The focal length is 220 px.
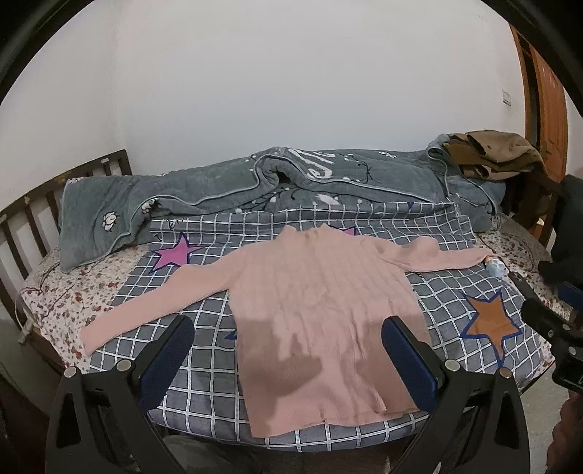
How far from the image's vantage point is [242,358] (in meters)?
0.295

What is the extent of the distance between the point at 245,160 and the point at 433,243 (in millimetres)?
652

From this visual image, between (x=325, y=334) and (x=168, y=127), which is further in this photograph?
(x=168, y=127)

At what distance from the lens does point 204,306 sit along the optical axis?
0.401 m

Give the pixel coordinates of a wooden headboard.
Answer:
(33,208)

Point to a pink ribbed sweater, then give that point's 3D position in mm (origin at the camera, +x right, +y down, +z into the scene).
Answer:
(321,299), at (60, 83, 397)

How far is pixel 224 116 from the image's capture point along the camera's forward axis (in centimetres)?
86.5

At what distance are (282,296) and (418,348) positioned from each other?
1.127 ft

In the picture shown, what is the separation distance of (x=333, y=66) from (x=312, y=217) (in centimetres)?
74.0

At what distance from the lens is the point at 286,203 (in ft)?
2.125

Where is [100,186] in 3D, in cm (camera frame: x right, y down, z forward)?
(-71.1, -25.5, 59.9)

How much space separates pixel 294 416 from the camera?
249 millimetres

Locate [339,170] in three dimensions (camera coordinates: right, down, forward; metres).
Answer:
(0.172, -0.280, 0.711)

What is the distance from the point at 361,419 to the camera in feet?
0.774

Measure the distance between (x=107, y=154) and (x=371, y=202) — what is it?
1.253 metres

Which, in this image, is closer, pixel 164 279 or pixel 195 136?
pixel 164 279

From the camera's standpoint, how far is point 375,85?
753 millimetres

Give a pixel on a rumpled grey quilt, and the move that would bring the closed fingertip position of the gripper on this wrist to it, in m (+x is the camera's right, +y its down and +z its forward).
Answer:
(292, 179), offset (0.012, -0.262, 0.530)

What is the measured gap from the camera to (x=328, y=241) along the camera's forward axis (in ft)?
1.874

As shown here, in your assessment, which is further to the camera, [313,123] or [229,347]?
[313,123]

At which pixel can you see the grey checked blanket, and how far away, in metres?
(204, 368), 0.301 metres
